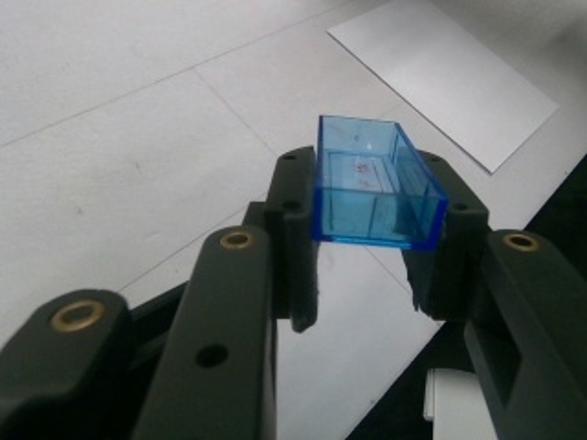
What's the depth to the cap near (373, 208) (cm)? Approx. 9 cm.
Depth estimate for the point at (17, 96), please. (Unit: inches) Approx. 8 in.
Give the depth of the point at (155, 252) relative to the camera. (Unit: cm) Approx. 19 cm.
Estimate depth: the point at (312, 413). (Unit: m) Approx. 0.16 m.
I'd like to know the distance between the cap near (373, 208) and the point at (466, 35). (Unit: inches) Approx. 11 in.
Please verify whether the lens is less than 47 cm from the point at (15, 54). Yes.
